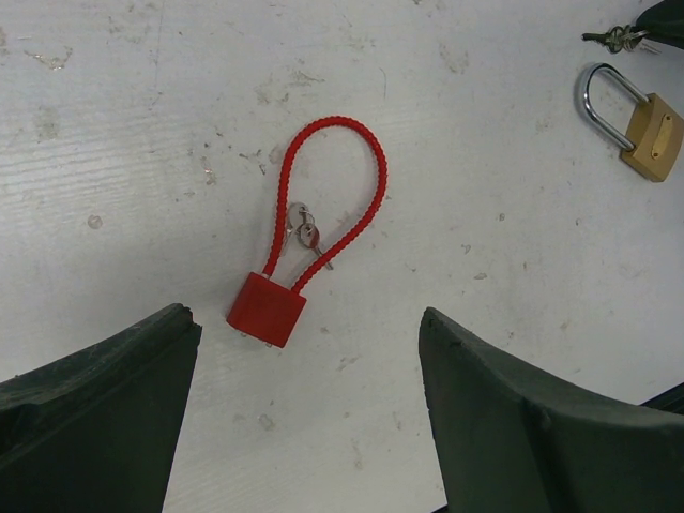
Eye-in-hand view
**Question:** If a scanner bar swept this photo starting at its right side, which would it pass over sooner, the padlock @ column 651, row 144 or the thin key @ column 307, row 232?
**Answer:** the padlock

**Question:** The padlock @ column 651, row 144 would fall on which page of a book spread, left or right, if the image is printed mirrored?
**Answer:** left

